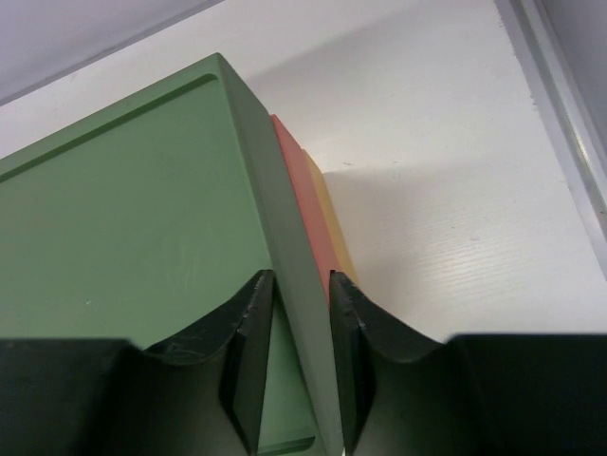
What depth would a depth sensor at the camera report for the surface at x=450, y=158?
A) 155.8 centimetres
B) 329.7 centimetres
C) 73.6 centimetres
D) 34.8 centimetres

D) 34.8 centimetres

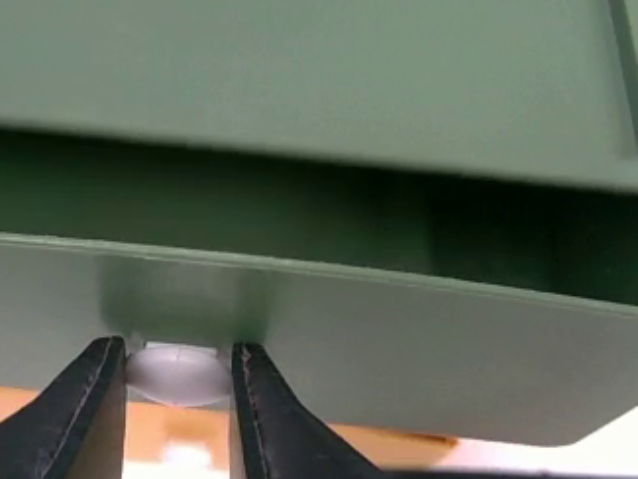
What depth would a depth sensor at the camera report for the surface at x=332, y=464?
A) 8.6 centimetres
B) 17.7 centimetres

A) 8.6 centimetres

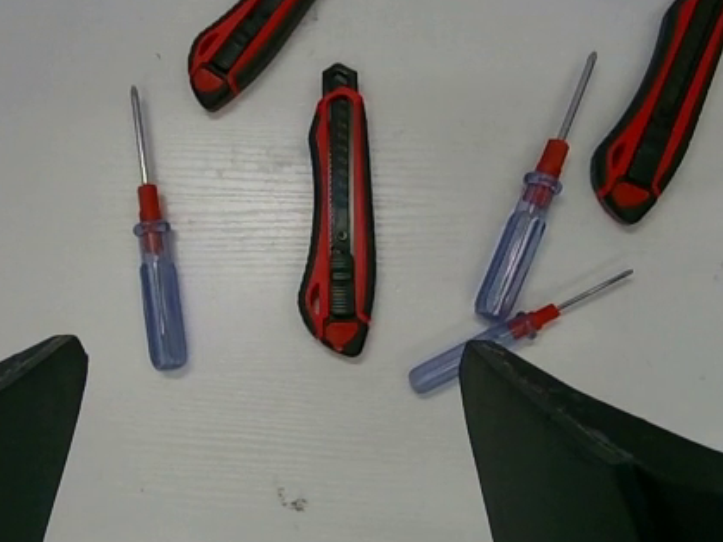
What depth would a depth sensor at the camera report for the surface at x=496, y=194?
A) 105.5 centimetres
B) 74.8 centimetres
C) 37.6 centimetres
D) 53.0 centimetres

C) 37.6 centimetres

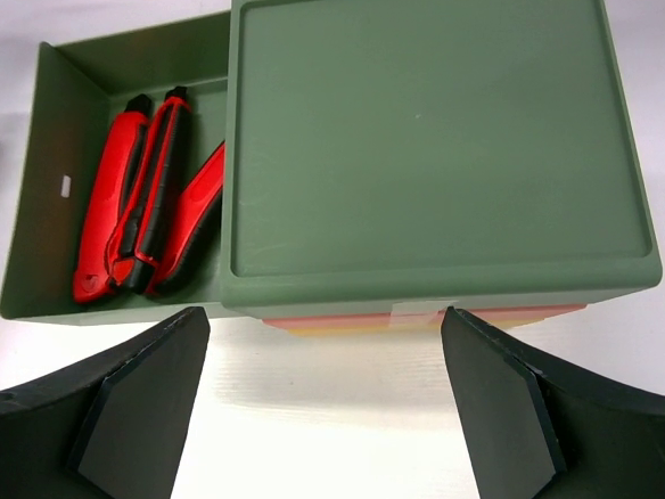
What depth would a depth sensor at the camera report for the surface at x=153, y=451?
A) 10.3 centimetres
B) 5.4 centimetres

A) 10.3 centimetres

